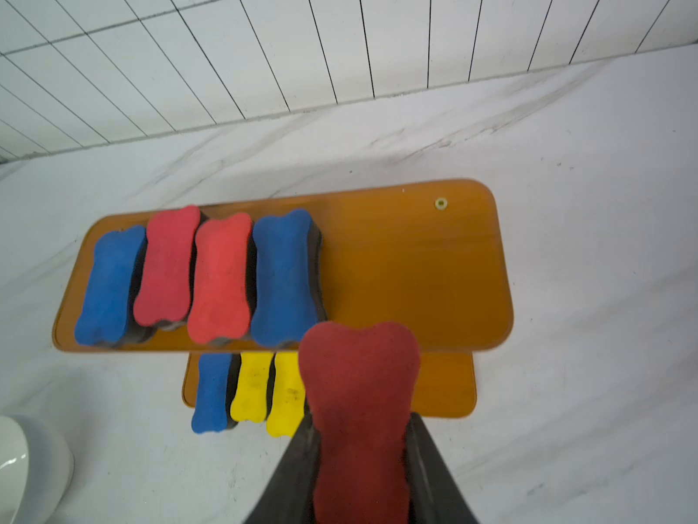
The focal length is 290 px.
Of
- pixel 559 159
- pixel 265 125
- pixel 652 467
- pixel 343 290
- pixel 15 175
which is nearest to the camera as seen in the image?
pixel 343 290

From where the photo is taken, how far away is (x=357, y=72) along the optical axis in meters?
0.418

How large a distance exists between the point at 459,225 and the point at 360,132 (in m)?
0.288

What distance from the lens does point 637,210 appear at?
11.41 inches

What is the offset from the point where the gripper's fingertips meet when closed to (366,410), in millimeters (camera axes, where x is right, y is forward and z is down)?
(0, -14, -12)

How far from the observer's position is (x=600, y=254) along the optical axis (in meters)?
0.283

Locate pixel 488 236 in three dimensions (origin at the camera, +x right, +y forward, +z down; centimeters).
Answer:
(8.0, 16.5, -1.4)

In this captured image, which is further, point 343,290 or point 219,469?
point 219,469

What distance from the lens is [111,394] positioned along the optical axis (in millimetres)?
349

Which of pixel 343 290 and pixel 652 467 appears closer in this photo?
pixel 343 290

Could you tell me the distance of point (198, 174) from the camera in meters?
0.451

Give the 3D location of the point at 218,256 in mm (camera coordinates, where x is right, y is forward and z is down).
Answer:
(-77, 179, -3)

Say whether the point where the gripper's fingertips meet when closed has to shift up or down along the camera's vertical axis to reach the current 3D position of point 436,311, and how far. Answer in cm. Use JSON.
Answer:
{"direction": "up", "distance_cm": 2.6}

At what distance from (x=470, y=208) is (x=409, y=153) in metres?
0.229

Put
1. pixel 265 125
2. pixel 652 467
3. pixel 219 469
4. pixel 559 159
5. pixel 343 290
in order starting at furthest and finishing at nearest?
1. pixel 265 125
2. pixel 559 159
3. pixel 219 469
4. pixel 652 467
5. pixel 343 290

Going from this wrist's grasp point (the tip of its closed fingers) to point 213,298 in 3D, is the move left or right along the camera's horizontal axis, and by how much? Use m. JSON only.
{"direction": "left", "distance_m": 0.081}

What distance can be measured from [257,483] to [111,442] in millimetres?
178

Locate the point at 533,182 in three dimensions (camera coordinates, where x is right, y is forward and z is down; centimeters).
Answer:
(21.1, 32.6, -8.5)

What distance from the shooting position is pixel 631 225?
0.938 feet

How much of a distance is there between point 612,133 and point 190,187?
21.78 inches

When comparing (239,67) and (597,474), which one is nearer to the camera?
(597,474)

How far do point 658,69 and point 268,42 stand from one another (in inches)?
19.38

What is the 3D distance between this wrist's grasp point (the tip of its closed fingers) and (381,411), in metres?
0.019

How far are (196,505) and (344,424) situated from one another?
30.5 centimetres

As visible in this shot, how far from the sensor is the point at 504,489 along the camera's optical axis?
0.236m

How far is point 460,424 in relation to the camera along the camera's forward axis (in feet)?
0.849

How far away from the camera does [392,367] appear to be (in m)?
0.081
